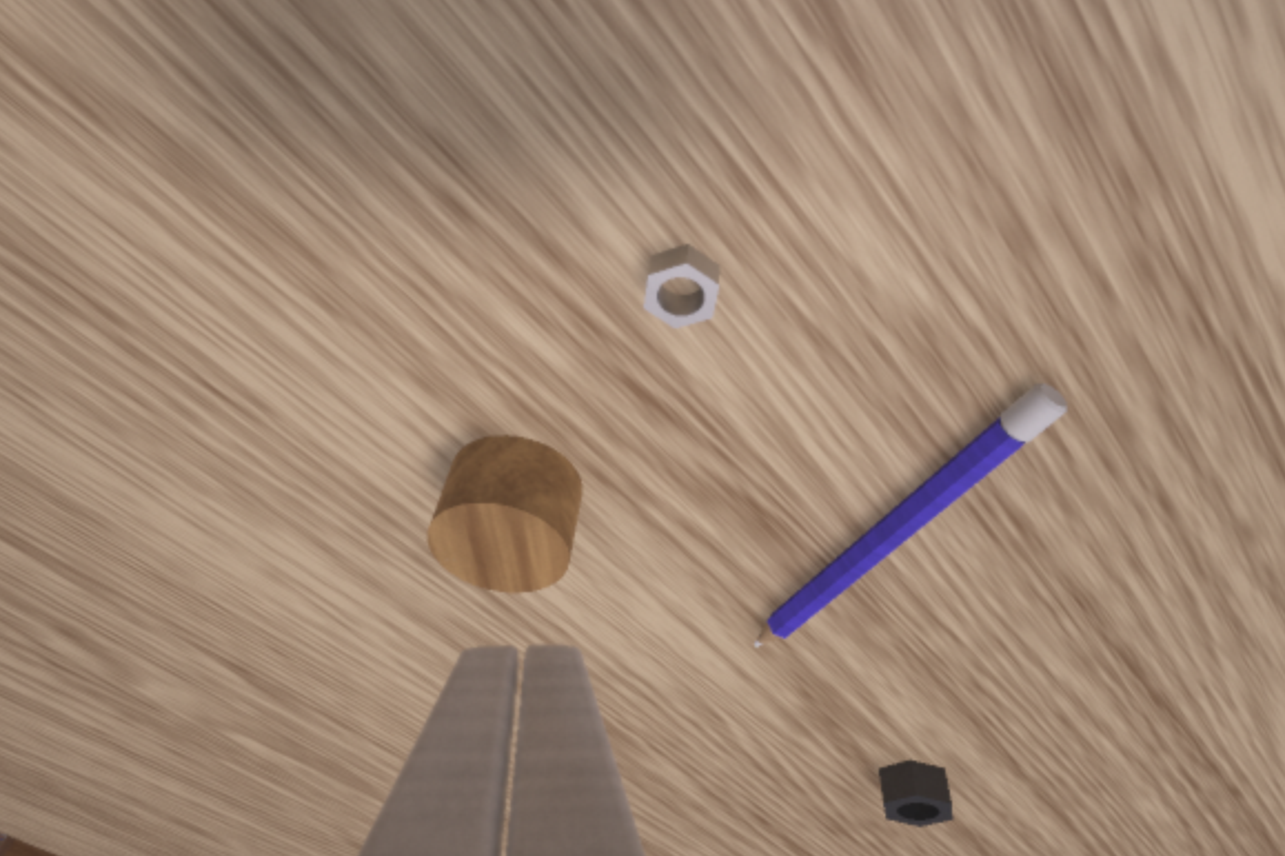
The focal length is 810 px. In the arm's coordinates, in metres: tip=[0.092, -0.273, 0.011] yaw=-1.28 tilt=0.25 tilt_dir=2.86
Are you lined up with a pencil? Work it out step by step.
Pencil: pixel (919, 506)
Going straight down, the gripper lands at: (617, 218)
Offset right in the picture: about 0.083 m
Offset up in the picture: about -0.080 m
Picture right, in the arm's axes = (cos(yaw), sin(yaw)) = (cos(-1.28), sin(-1.28)) = (0.287, -0.958)
Picture up, in the arm's axes = (-sin(yaw), cos(yaw)) = (0.958, 0.287)
Move = offset right * picture right + offset up * picture up = 0.083 * (0.287, -0.958) + (-0.080) * (0.958, 0.287) = (-0.053, -0.102) m
Goal = tip + move = (0.092, -0.273) + (-0.053, -0.102) = (0.039, -0.375) m
Length of the move = sqrt((-0.053)^2 + (-0.102)^2) = 0.115 m
Lined up (within 0.02 m)? 0.115 >= 0.02, so no
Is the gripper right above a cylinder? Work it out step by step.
Cylinder: pixel (507, 515)
Going straight down, the gripper lands at: (617, 218)
Offset right in the picture: about -0.027 m
Offset up in the picture: about -0.077 m
Picture right, in the arm's axes = (cos(yaw), sin(yaw)) = (cos(-1.28), sin(-1.28)) = (0.287, -0.958)
Picture up, in the arm's axes = (-sin(yaw), cos(yaw)) = (0.958, 0.287)
Move = offset right * picture right + offset up * picture up = -0.027 * (0.287, -0.958) + (-0.077) * (0.958, 0.287) = (-0.082, 0.004) m
Goal = tip + move = (0.092, -0.273) + (-0.082, 0.004) = (0.010, -0.269) m
Length of the move = sqrt((-0.082)^2 + 0.004^2) = 0.082 m
Lined up (within 0.02 m)? 0.082 >= 0.02, so no
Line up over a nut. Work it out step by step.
Nut: pixel (673, 302)
Going straight down, the gripper lands at: (617, 218)
Offset right in the picture: about 0.013 m
Offset up in the picture: about -0.020 m
Picture right, in the arm's axes = (cos(yaw), sin(yaw)) = (cos(-1.28), sin(-1.28)) = (0.287, -0.958)
Picture up, in the arm's axes = (-sin(yaw), cos(yaw)) = (0.958, 0.287)
Move = offset right * picture right + offset up * picture up = 0.013 * (0.287, -0.958) + (-0.020) * (0.958, 0.287) = (-0.015, -0.018) m
Goal = tip + move = (0.092, -0.273) + (-0.015, -0.018) = (0.077, -0.291) m
Length of the move = sqrt((-0.015)^2 + (-0.018)^2) = 0.023 m
Lined up already (within 0.02 m)? 0.023 >= 0.02, so no
